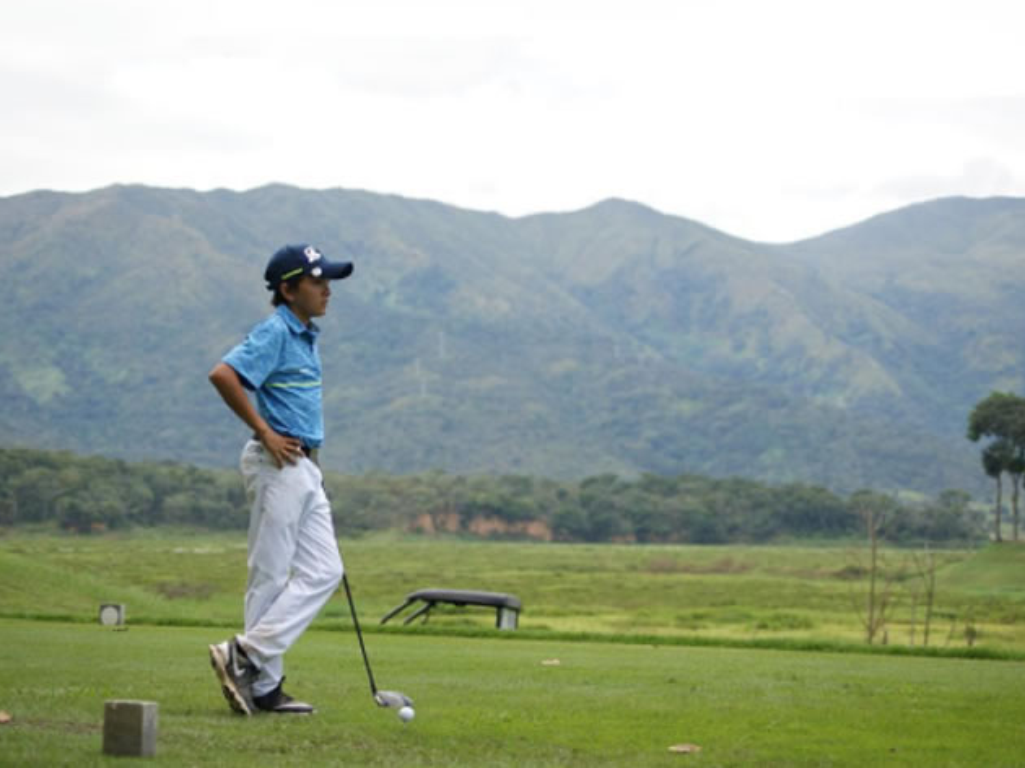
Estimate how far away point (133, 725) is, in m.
5.957
